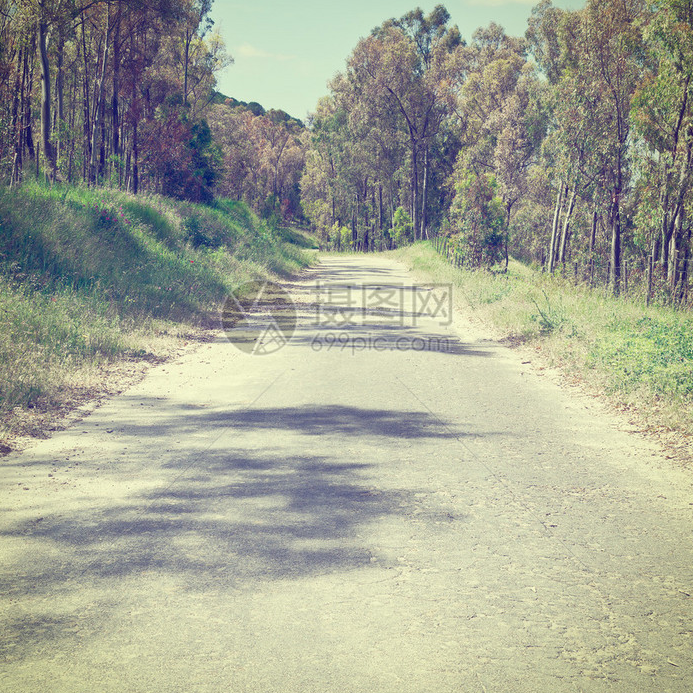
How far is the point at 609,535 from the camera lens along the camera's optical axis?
493cm

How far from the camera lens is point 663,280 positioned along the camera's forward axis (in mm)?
37442

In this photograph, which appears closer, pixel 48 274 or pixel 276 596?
pixel 276 596

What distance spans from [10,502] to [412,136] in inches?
2209

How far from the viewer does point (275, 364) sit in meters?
11.4

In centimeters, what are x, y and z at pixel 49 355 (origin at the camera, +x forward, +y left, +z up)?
(945, 403, -12)

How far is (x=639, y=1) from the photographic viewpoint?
114 ft

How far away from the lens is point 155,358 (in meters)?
11.6

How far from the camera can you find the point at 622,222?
48.1 m

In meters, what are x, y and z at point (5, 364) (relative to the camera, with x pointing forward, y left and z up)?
(8.31, 4.07, -0.21)

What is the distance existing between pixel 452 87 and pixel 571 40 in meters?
18.0

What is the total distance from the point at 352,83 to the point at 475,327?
45100 mm

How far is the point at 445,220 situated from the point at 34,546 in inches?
2303

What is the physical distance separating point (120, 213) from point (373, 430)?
1366cm

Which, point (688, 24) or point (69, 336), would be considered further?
point (688, 24)

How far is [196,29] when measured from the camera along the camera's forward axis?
147 ft

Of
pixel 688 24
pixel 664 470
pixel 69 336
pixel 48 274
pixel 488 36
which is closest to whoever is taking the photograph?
pixel 664 470

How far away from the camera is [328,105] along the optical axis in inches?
2941

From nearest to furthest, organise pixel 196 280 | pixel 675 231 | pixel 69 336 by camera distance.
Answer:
pixel 69 336 < pixel 196 280 < pixel 675 231

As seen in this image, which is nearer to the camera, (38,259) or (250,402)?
(250,402)

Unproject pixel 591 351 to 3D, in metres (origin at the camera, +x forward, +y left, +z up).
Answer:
(10.94, -3.81, -0.07)

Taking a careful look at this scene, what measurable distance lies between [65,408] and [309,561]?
4.95 m

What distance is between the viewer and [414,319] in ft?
57.6
